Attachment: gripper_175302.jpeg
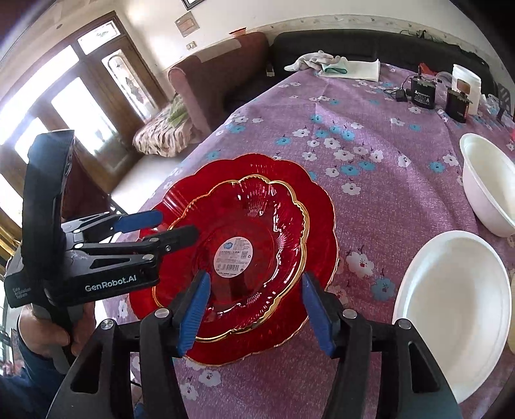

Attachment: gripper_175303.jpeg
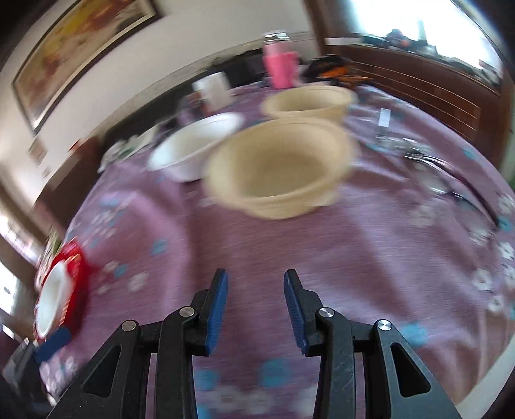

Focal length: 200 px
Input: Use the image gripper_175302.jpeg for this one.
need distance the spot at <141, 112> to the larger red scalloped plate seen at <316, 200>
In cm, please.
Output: 334.0 cm
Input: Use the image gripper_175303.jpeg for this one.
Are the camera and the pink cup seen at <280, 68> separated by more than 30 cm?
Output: Yes
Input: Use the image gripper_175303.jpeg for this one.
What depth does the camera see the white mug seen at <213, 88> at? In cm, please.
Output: 45.6 cm
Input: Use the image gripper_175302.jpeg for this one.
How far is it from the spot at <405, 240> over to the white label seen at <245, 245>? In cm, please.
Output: 15.9 cm
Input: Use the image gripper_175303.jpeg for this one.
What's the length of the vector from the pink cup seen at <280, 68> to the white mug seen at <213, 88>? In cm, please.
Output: 19.8 cm
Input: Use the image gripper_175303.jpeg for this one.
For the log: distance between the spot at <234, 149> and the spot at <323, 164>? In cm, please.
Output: 10.5 cm
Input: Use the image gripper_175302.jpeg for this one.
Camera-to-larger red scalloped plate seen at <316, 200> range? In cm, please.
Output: 15.2 cm
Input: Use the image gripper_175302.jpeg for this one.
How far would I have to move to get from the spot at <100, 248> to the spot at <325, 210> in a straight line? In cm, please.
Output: 16.4 cm
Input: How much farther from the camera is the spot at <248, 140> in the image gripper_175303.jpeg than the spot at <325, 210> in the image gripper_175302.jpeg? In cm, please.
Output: 8.5 cm
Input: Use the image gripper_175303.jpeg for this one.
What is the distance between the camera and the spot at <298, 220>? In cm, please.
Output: 17.7 cm
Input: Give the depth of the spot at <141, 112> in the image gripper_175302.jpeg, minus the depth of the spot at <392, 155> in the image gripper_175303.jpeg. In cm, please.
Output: 218.5 cm
